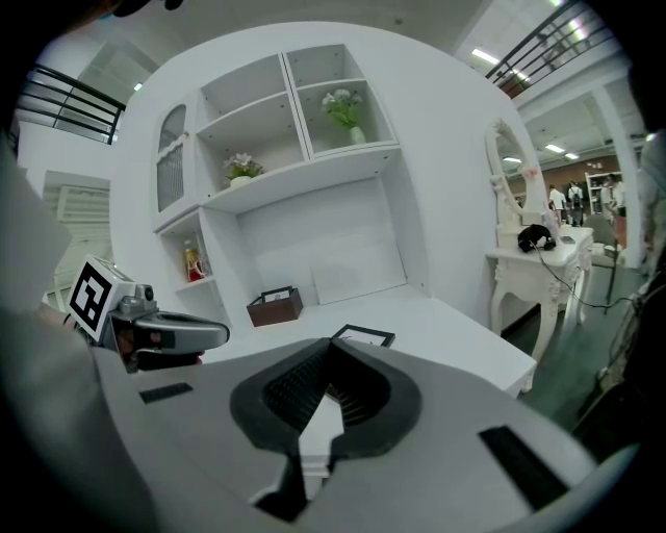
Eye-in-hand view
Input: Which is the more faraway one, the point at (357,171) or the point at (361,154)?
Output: Comparing how far the point at (357,171) and the point at (361,154) are from the camera, the farther is the point at (357,171).
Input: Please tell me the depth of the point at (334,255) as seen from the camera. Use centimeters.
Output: The point at (334,255) is at a depth of 69.6cm.
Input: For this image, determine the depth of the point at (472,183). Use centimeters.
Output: The point at (472,183) has a depth from the camera of 65.3cm.
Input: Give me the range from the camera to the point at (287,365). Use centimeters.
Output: The camera is separated from the point at (287,365) by 6.3cm.
